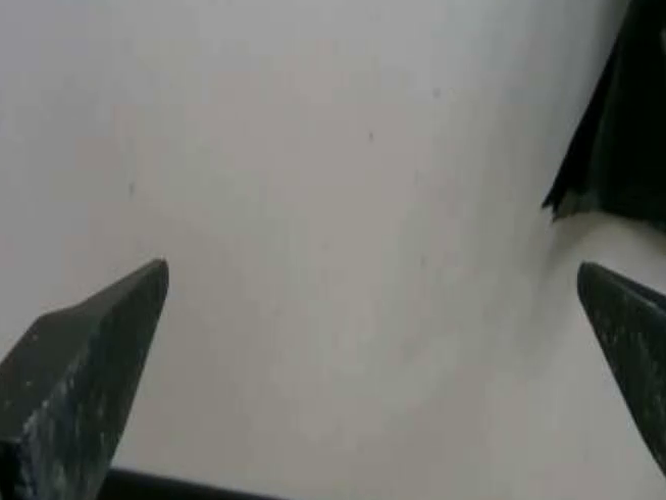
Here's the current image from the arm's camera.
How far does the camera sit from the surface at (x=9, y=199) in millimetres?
578
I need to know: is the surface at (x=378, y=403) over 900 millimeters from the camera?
Nope.
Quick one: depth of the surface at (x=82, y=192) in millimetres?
569
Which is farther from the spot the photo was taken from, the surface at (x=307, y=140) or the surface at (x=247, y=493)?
surface at (x=247, y=493)
